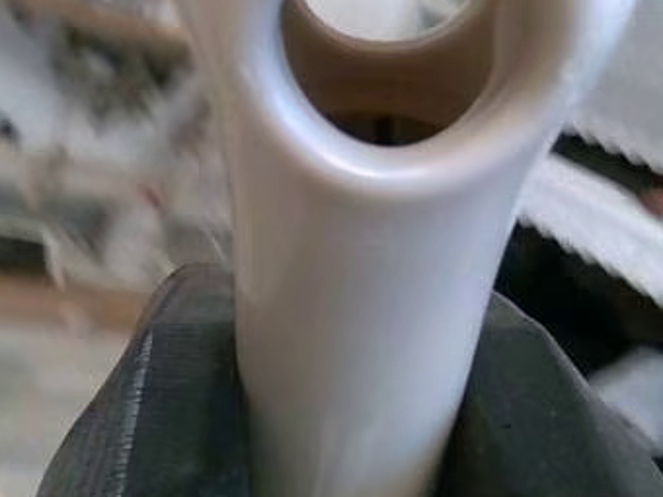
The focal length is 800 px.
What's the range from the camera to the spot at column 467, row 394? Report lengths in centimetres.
The camera is 7.3 centimetres from the spot at column 467, row 394.
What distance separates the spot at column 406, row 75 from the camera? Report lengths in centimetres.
6.7 centimetres from the camera.
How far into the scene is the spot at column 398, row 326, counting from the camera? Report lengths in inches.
About 2.5 inches from the camera.
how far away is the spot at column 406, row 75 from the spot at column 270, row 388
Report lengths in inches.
Close to 1.1 inches.
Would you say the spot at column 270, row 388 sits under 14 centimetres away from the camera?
yep
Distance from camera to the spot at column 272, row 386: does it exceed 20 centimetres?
nope
